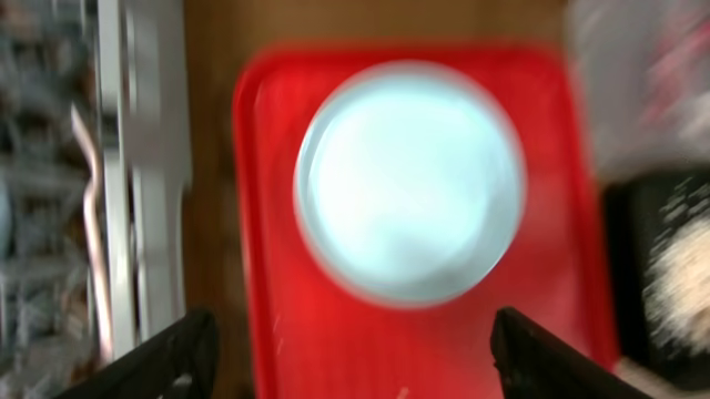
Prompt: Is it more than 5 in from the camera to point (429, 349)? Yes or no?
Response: Yes

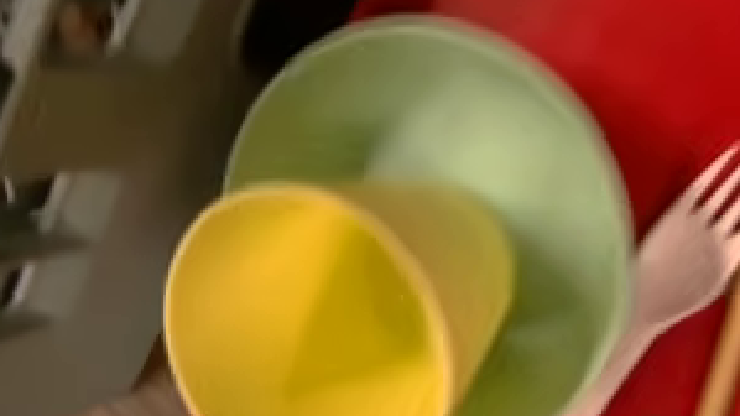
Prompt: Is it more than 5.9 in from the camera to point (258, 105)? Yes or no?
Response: Yes

